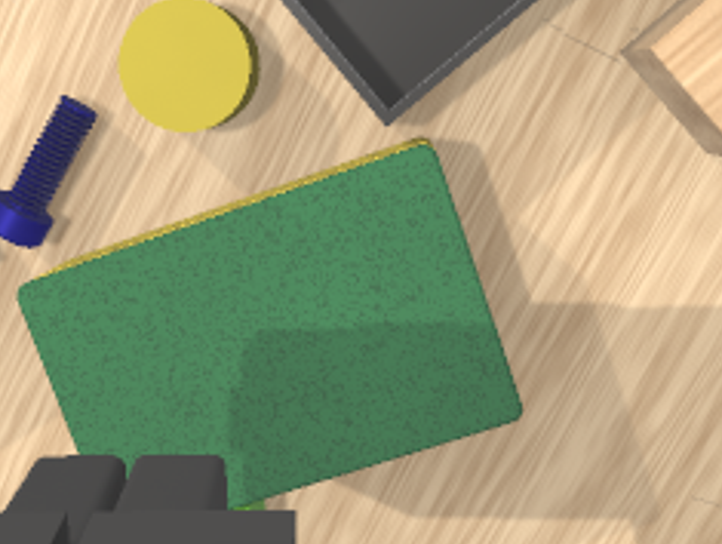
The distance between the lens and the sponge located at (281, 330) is 0.27 metres.
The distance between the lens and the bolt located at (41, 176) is 0.29 metres.
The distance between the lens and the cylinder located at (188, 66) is 0.28 metres.
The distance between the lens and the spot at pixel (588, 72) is 0.29 metres.
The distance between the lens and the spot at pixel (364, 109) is 0.30 metres.
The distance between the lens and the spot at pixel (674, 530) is 0.32 metres.
